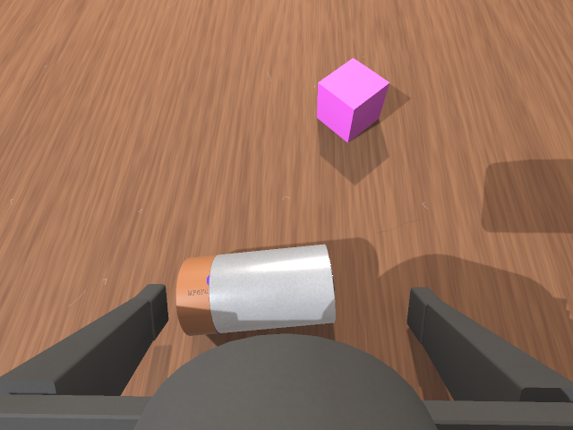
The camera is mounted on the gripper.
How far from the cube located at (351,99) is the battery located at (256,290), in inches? The distance separating the battery located at (256,290) and the cube located at (351,99) is roughly 4.3 in.
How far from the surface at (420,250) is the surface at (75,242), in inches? The distance separating the surface at (75,242) and the surface at (420,250) is roughly 7.2 in.
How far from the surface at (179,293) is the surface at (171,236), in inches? The distance separating the surface at (171,236) and the surface at (179,293) is roughly 2.1 in.
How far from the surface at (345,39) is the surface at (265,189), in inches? The distance separating the surface at (265,189) and the surface at (345,39) is roughly 5.2 in.
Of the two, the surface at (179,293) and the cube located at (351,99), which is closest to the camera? The surface at (179,293) and the cube located at (351,99) differ in depth, and the closer of them is the surface at (179,293).
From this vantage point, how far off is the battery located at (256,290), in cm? The distance between the lens and the battery located at (256,290) is 11.3 cm.
